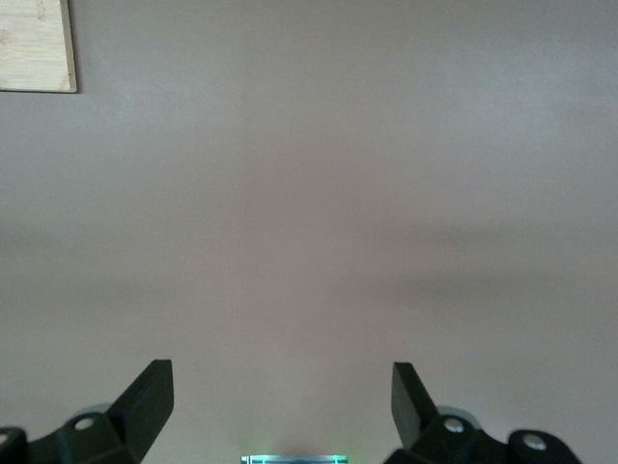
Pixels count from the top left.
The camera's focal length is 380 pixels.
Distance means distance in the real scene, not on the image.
**how far away is the point at (x=129, y=49) from the point at (x=259, y=43)**
0.180 m.

**how far away is the point at (x=435, y=353) from the point at (x=412, y=256)**
0.178 m.

**how far away is the point at (x=382, y=355) from the point at (x=453, y=49)**
0.484 m.

